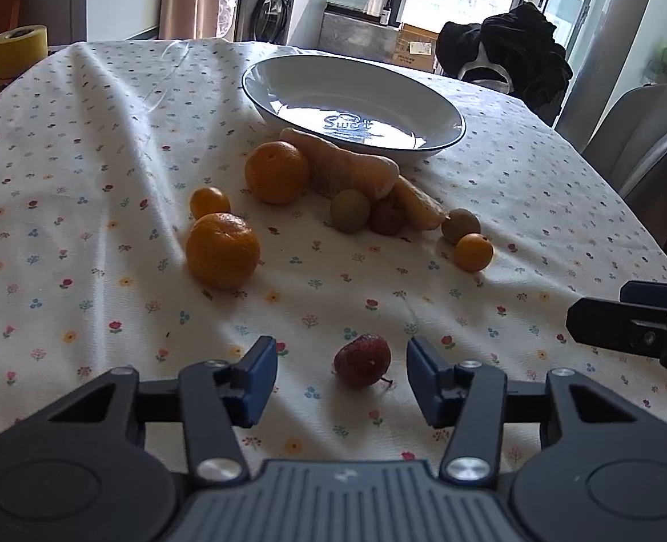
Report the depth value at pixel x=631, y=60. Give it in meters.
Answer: About 1.007 meters.
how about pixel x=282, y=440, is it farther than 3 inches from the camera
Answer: Yes.
